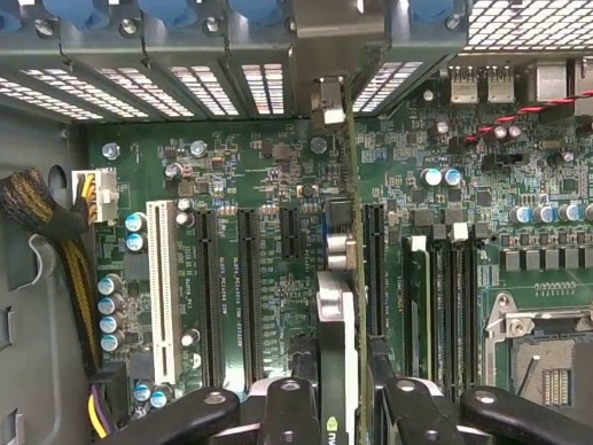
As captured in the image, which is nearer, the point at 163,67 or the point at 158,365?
the point at 163,67

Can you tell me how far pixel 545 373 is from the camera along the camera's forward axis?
22.8 centimetres

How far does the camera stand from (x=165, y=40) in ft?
0.366

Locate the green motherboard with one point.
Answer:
(240, 181)

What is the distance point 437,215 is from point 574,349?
0.101 m

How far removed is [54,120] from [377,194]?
5.96 inches

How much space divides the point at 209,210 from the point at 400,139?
100 millimetres

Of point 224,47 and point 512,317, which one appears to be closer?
point 224,47

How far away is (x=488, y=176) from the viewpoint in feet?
0.730

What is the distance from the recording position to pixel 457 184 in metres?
0.222

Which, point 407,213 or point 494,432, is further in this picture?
point 407,213

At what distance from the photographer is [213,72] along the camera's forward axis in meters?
0.133

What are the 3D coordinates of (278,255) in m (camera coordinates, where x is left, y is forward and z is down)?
(0.009, 0.224, 0.016)

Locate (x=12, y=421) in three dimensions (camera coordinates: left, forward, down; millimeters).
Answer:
(103, 170, 72)

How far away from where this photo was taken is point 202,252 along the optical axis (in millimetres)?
221

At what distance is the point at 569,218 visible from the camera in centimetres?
22.0

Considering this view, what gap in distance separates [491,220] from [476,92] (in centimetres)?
6.5

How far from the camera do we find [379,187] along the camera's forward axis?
0.223 meters
